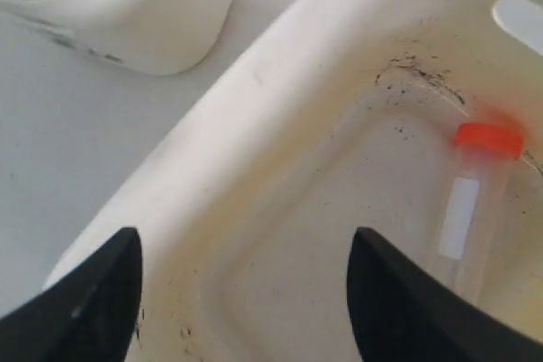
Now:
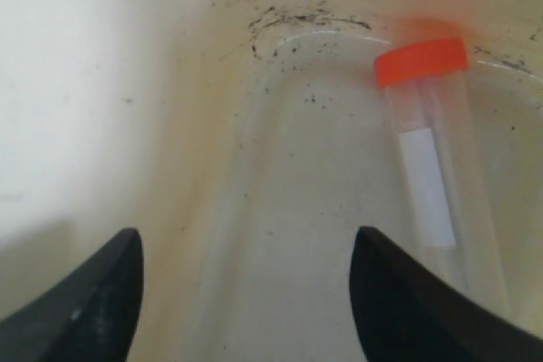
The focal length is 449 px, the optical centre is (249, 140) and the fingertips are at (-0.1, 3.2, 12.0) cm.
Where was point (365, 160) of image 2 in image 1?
[418, 185]
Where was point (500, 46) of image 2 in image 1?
[541, 158]
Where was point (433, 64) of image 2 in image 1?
[500, 143]
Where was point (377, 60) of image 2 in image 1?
[463, 124]
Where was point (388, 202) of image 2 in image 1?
[421, 218]
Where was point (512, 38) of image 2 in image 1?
out of view
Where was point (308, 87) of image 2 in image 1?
[400, 120]
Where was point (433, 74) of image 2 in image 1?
[495, 151]
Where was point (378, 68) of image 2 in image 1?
[461, 130]
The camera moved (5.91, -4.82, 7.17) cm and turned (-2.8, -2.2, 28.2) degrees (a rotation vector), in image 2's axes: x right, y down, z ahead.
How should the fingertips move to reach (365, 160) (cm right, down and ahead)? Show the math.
Match in image 1: (418, 185)
Lens distortion: small
Corrected for the turn = (418, 185) rotated by (2.8, 2.2, -28.2) degrees = (433, 74)
Shift in y = 74 - 160 = -86 px
Pixels from centre = 74 - 140 = -66 px
Depth = (focal length × move down - pixels from centre × move ahead) / shift = (449 × (-4.82) - (-66) × 7.17) / (-86) = (-2164.18 - (-473.22)) / (-86) = -1690.96 / (-86) = 19.7 cm
Right of the camera = (x - centre x) × depth / focal length = (365 - 249) × 19.7 / 449 = 5.1 cm
Down from the camera = (y - centre y) × depth / focal length = (160 - 140) × 19.7 / 449 = 0.9 cm
From the fingertips = (right, down, depth) - fingertips = (5.1, 0.9, 19.7) - (-0.1, 3.2, 12.0) = (5.2, -2.3, 7.7) cm
Would the fingertips close on that exact spot? no
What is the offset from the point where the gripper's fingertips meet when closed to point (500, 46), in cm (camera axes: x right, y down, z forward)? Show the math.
Match in image 1: (541, 158)
Lens distortion: small
Corrected for the turn = (541, 158) rotated by (2.8, 2.2, -28.2) degrees = (535, -12)
Shift in y = -12 - 46 = -58 px
Pixels from centre = -12 - 140 = -152 px
Depth = (focal length × move down - pixels from centre × move ahead) / shift = (449 × (-4.82) - (-152) × 7.17) / (-58) = (-2164.18 - (-1089.84)) / (-58) = -1074.34 / (-58) = 18.5 cm
Right of the camera = (x - centre x) × depth / focal length = (500 - 249) × 18.5 / 449 = 10.3 cm
Down from the camera = (y - centre y) × depth / focal length = (46 - 140) × 18.5 / 449 = -3.9 cm
From the fingertips = (right, down, depth) - fingertips = (10.3, -3.9, 18.5) - (-0.1, 3.2, 12.0) = (10.4, -7.1, 6.5) cm
Would the fingertips close on that exact spot? no
